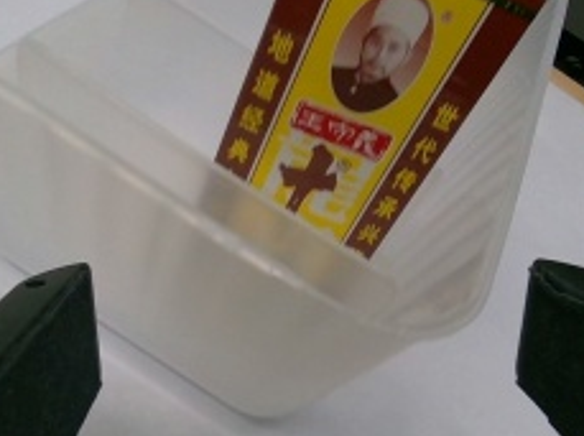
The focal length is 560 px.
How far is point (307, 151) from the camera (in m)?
0.159
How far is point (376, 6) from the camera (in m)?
0.132
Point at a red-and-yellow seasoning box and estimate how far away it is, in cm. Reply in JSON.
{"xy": [399, 19], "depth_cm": 13.3}
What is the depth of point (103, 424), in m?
0.170
